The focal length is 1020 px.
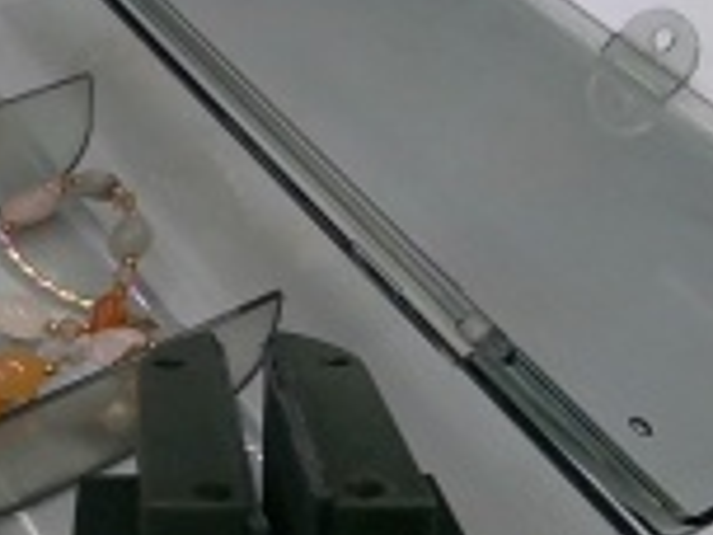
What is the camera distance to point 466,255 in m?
0.204

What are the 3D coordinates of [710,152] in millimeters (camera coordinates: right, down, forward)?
(73, -24, 238)

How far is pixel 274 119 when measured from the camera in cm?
15.2

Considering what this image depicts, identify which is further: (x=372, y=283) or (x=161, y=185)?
(x=161, y=185)

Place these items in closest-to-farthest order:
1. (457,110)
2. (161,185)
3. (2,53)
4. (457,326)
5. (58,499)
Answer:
(457,326)
(58,499)
(161,185)
(2,53)
(457,110)

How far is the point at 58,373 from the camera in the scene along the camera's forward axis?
0.154 meters

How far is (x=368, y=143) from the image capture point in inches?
8.70

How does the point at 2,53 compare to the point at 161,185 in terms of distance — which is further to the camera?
the point at 2,53

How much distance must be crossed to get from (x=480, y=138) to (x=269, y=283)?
0.088m

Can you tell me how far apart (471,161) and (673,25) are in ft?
0.246

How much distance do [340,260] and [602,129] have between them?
0.377 feet

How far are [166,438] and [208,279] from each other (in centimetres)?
9.0

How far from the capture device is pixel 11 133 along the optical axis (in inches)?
6.95

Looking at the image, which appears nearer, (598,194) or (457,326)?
(457,326)

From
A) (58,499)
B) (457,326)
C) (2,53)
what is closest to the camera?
(457,326)

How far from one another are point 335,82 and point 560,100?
0.050 meters

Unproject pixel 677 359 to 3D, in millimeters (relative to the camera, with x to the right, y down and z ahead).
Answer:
(56, 17, 196)

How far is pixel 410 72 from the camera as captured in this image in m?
0.239

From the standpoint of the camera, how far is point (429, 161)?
220 millimetres

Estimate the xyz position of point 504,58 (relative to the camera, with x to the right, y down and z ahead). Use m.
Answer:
(0.032, -0.047, 0.249)

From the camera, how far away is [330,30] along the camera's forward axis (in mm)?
245

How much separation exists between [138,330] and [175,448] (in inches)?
3.52

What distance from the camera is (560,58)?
9.95 inches
